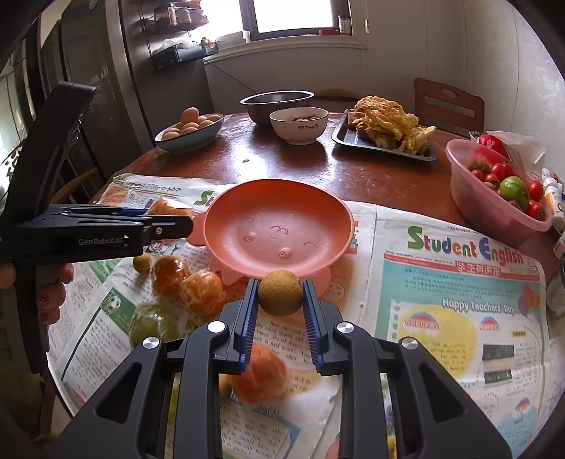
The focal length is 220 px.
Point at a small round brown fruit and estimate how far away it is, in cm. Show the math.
Pixel: (281, 293)
Endpoints: (280, 269), (280, 316)
Apparent size = 316 - 269 = 47 px
True size: about 2.5 cm
Depth = focal length * true size / apparent size = 220 * 2.5 / 47 = 11.7 cm
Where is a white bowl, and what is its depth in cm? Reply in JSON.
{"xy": [298, 124], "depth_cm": 33.8}
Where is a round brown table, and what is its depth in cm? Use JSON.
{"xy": [283, 162], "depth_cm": 35.0}
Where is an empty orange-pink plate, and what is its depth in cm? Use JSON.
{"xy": [279, 226], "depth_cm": 23.6}
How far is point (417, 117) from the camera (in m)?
0.749
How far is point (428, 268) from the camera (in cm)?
17.7
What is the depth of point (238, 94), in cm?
105.8
